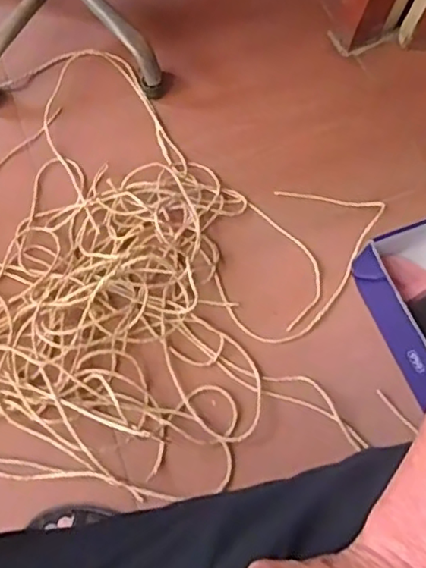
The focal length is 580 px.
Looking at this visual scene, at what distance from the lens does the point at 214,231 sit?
2.899 ft

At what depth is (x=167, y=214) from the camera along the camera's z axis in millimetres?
877

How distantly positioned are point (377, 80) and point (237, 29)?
26.3cm

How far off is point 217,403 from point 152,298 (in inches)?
6.53

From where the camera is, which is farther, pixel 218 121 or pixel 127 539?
pixel 218 121

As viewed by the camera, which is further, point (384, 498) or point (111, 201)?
point (111, 201)

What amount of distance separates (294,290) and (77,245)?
0.33 metres

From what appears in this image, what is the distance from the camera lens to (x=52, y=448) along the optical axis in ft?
2.57

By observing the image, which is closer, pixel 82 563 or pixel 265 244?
pixel 82 563

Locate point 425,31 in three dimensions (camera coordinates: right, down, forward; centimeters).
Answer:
(36.3, -43.6, 98.1)

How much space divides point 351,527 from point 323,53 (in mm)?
851

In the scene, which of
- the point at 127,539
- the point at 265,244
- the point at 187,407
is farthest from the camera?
the point at 265,244

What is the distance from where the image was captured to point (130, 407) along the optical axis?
0.80 metres

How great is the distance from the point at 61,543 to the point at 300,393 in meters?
0.51

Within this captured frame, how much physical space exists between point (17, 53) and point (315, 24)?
53.5 centimetres

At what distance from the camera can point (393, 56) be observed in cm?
101.6

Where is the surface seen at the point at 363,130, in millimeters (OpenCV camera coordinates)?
(257, -270, 1004)

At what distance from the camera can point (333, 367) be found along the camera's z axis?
2.795ft

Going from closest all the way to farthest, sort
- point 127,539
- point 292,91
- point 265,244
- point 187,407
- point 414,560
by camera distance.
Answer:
point 414,560 < point 127,539 < point 187,407 < point 265,244 < point 292,91

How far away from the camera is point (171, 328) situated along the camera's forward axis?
83.8cm

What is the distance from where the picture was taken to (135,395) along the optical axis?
802mm

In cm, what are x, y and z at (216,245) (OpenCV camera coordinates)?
(0.2, -6.2, 87.9)

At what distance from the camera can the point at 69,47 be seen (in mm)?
969
